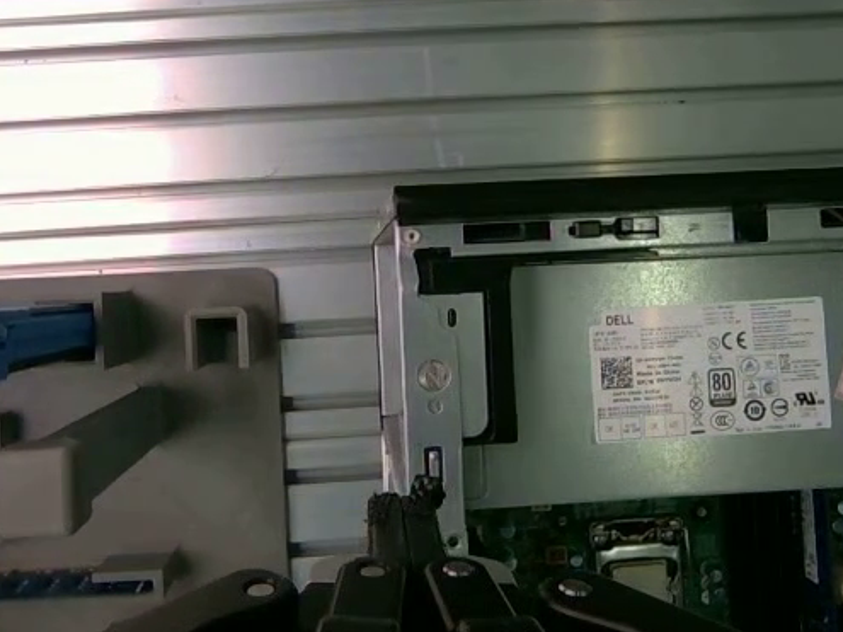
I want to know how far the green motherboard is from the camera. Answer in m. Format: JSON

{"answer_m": 0.35}

